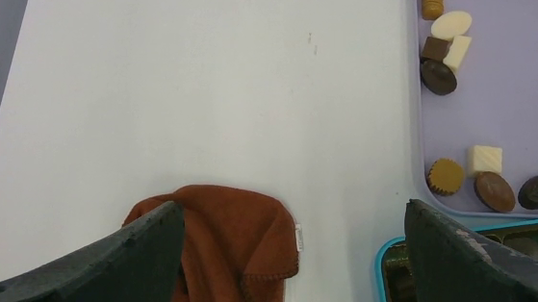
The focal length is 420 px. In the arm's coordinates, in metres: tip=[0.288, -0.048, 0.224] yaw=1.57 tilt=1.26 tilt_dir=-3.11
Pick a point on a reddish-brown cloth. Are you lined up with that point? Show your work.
Reddish-brown cloth: pixel (239, 256)
Going straight down, the gripper lands at: (322, 272)
Error right in the image ≈ -0.069 m
Error up in the image ≈ 0.014 m
Image right, in the arm's axes = (cos(yaw), sin(yaw)) = (cos(1.57), sin(1.57)) = (0.001, 1.000)
Image up, in the arm's axes = (-sin(yaw), cos(yaw)) = (-1.000, 0.001)
Move = error right * image right + error up * image up = -0.069 * (0.001, 1.000) + 0.014 * (-1.000, 0.001) = (-0.014, -0.069) m
Target = tip + move = (0.288, -0.048) + (-0.014, -0.069) = (0.274, -0.117) m
Length of the move = sqrt((-0.014)^2 + (-0.069)^2) = 0.070 m
Lined up (within 0.02 m)? 0.070 >= 0.02, so no
